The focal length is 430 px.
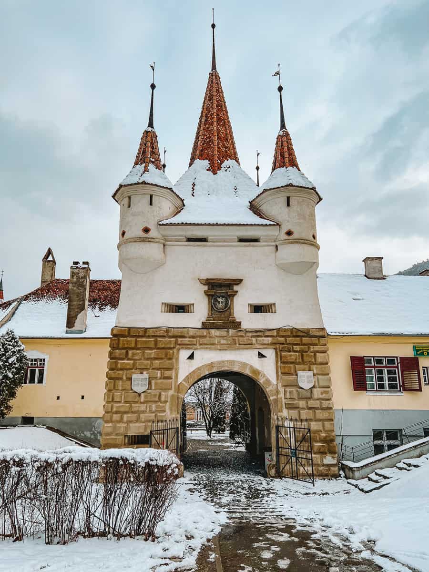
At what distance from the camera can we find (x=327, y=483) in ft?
41.8

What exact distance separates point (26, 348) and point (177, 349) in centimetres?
983

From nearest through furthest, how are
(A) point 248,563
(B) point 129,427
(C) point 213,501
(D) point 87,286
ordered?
(A) point 248,563, (C) point 213,501, (B) point 129,427, (D) point 87,286

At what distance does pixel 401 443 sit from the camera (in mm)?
15891

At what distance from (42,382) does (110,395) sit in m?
7.93

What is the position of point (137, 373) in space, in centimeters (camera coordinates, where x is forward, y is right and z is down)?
(1384, -248, 284)

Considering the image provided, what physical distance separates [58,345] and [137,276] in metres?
7.91

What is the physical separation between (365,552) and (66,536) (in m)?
4.59

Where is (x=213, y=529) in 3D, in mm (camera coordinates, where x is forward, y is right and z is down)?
(7750, -22, 4427)

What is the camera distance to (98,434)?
63.3 ft

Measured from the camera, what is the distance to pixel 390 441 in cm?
1598

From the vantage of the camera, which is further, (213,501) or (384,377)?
(384,377)

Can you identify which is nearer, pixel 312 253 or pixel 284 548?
pixel 284 548

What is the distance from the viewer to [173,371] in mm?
13906

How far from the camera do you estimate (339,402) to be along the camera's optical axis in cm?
1595

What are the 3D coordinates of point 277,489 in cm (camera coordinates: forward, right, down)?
(1180, 175, 564)

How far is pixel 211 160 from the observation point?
734 inches

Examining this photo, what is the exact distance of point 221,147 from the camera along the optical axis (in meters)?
19.3

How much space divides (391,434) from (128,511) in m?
12.4

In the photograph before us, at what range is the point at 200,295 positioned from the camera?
48.4 ft

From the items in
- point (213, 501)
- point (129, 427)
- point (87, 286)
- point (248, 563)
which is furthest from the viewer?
point (87, 286)

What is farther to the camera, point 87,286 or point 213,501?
point 87,286

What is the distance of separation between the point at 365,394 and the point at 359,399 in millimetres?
318
